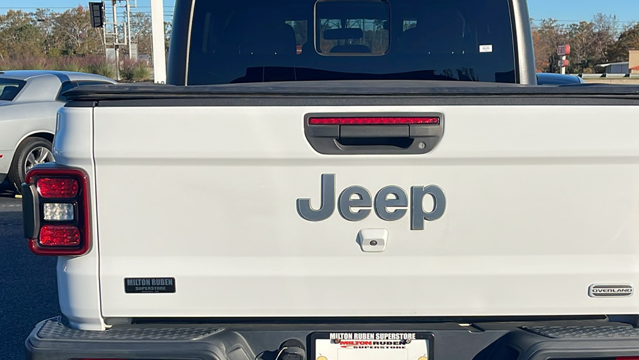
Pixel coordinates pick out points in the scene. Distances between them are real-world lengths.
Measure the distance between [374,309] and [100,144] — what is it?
1.01 meters

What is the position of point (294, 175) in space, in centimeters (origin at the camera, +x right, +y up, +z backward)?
(-8, 1, -265)

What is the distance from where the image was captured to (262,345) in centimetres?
272

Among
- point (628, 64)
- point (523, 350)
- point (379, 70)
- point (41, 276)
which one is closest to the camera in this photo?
point (523, 350)

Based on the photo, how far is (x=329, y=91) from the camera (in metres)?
2.66

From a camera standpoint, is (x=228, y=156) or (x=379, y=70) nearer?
(x=228, y=156)

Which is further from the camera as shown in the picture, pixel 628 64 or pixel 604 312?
pixel 628 64

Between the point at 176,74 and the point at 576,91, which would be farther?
the point at 176,74

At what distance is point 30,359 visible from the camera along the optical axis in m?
2.68

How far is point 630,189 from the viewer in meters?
2.64

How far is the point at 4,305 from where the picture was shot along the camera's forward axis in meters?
5.65

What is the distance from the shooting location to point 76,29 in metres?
79.8

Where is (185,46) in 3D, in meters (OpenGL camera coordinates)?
(-0.71, 0.70, -4.48)

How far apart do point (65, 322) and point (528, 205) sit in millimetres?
1588

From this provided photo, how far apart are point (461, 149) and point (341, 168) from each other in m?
0.38

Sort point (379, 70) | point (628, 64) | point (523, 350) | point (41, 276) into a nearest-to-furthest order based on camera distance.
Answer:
point (523, 350)
point (379, 70)
point (41, 276)
point (628, 64)

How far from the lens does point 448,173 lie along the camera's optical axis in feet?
8.67

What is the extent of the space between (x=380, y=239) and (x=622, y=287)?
80 centimetres

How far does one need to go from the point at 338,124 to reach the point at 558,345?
0.97 meters

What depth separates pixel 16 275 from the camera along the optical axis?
646cm

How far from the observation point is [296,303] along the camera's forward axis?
2.71 m

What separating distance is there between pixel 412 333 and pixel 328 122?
728 millimetres

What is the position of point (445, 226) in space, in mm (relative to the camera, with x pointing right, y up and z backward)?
(401, -149, -2664)
